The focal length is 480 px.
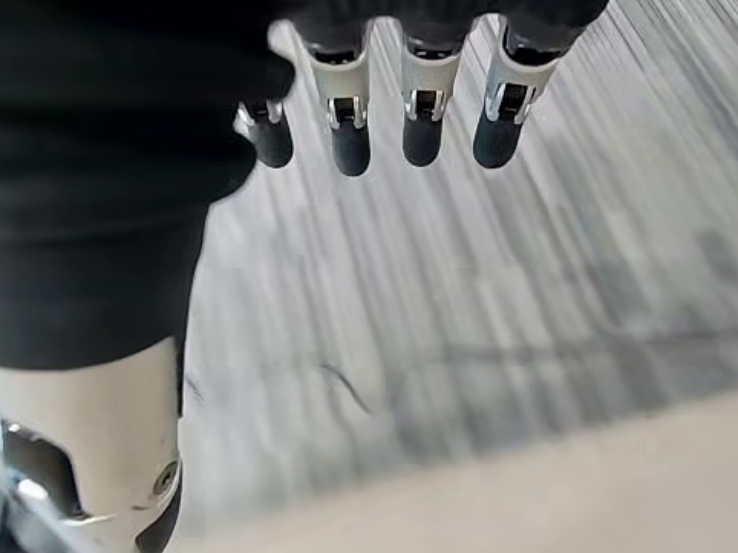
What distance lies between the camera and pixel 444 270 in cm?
76.7

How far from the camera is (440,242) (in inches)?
30.60

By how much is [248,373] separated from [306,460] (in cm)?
22.7

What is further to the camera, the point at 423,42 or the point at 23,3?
the point at 423,42

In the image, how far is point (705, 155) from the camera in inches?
23.70

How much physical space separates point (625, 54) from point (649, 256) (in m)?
0.272

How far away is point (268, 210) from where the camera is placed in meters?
1.027

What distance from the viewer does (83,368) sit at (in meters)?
0.053

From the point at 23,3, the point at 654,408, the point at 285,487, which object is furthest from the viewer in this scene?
the point at 285,487

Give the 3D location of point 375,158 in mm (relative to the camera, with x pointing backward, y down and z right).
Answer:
(-871, -213, 11)

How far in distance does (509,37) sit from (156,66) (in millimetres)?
101

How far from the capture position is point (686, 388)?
586 mm

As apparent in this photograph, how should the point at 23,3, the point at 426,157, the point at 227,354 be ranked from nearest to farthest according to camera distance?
the point at 23,3 < the point at 426,157 < the point at 227,354

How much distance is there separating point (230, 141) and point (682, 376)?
0.663m

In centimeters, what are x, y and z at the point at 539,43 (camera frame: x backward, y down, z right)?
(-11.7, -5.5, 4.0)

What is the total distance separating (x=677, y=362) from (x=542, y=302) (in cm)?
16.0

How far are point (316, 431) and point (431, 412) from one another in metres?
0.238

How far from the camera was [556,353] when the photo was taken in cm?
66.2

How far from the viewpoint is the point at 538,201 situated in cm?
70.1

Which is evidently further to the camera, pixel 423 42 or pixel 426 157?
pixel 426 157

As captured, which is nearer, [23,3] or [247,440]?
[23,3]

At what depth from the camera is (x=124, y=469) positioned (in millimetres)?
64

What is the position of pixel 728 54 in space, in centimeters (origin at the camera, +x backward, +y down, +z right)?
(-59.9, -26.1, 41.9)
